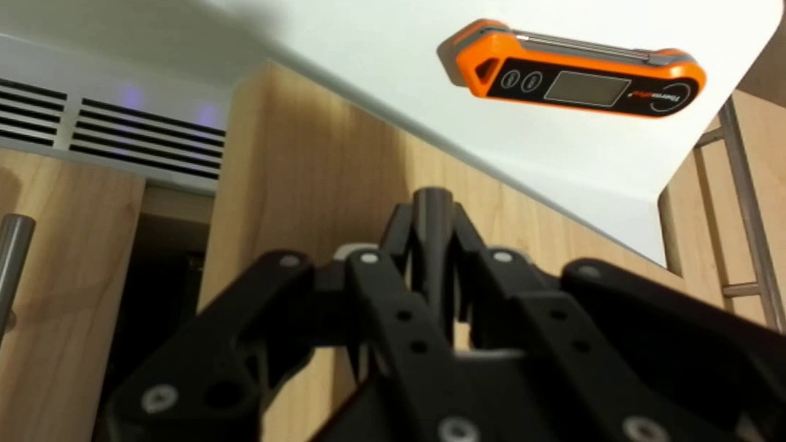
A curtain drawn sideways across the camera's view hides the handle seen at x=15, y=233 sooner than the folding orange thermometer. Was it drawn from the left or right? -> left
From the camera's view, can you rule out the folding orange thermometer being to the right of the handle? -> no
